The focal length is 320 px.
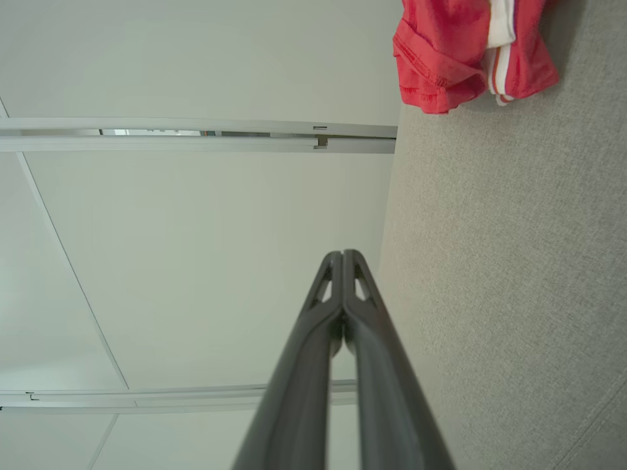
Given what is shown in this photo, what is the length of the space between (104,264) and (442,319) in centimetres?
102.9

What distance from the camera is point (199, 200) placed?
2.999 ft

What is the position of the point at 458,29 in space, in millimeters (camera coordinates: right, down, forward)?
(93, -132, 198)

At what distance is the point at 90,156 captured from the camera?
84.4 centimetres

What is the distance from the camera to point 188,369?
1293mm

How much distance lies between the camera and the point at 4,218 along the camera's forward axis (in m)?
0.914

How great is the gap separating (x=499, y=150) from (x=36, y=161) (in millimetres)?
1052

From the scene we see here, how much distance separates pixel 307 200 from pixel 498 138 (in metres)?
0.709

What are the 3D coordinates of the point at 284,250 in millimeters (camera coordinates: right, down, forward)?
(-89, 50, 1019)

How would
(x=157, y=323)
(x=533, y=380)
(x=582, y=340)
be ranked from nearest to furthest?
1. (x=582, y=340)
2. (x=533, y=380)
3. (x=157, y=323)

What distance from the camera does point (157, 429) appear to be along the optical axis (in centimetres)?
120.0

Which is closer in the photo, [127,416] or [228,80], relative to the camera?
[228,80]

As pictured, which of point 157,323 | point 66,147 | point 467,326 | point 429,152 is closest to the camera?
point 467,326

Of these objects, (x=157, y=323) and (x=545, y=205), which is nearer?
(x=545, y=205)

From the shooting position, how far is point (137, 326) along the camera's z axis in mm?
1166

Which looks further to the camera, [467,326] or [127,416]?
[127,416]

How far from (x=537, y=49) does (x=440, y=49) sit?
2.21 inches

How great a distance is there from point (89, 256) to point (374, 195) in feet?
2.868

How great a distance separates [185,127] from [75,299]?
2.300ft

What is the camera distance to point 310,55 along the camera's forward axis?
74.1 cm

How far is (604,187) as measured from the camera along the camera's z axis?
0.164 m

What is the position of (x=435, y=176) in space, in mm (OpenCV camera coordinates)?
(135, -64, 348)

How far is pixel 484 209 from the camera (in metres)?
0.263
